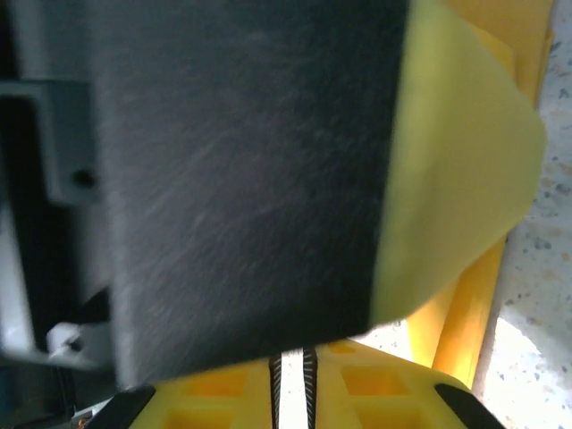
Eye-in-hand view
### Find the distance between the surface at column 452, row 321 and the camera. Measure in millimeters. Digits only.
109

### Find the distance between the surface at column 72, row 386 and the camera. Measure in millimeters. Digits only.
349

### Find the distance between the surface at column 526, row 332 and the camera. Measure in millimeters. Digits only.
95

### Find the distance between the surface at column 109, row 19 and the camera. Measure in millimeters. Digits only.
36

